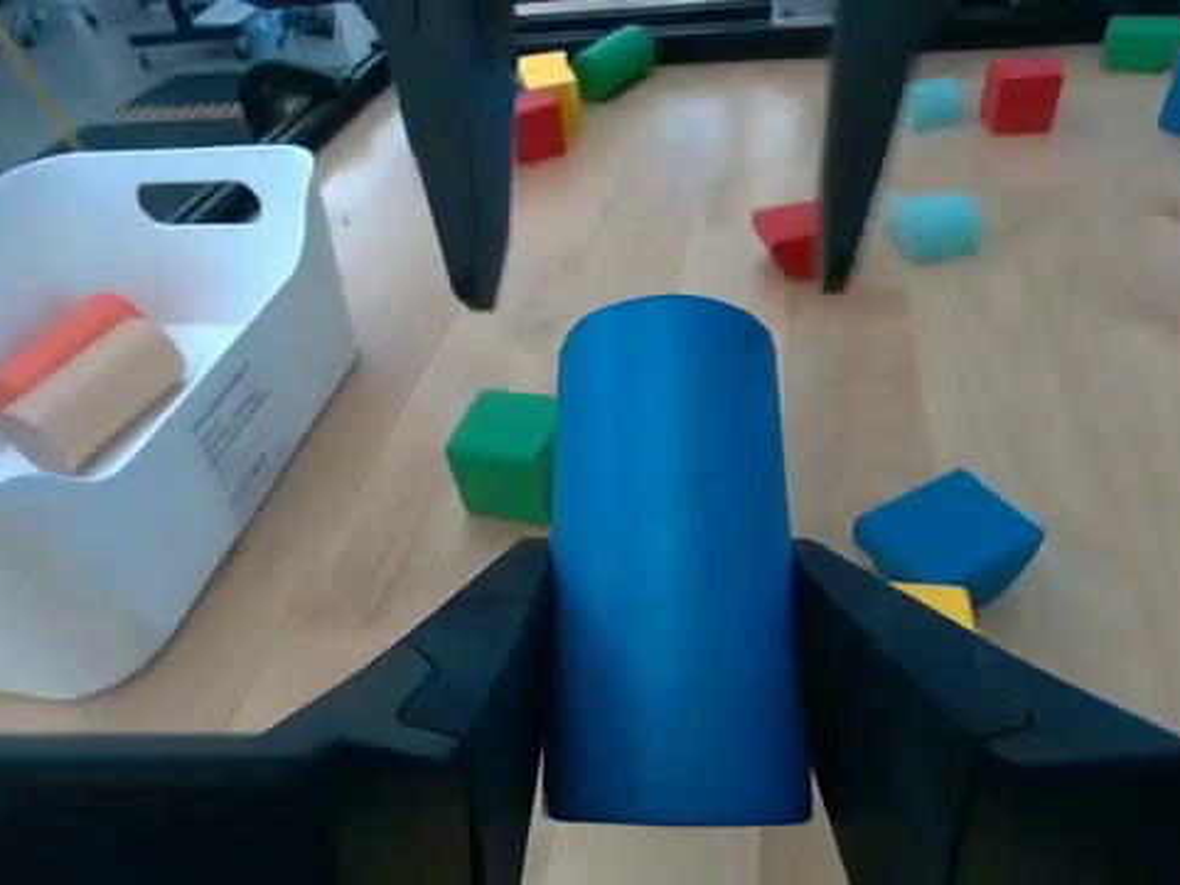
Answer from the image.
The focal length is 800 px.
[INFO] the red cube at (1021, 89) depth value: 400 millimetres
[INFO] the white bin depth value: 187 millimetres
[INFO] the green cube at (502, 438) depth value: 243 millimetres
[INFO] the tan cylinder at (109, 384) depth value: 293 millimetres
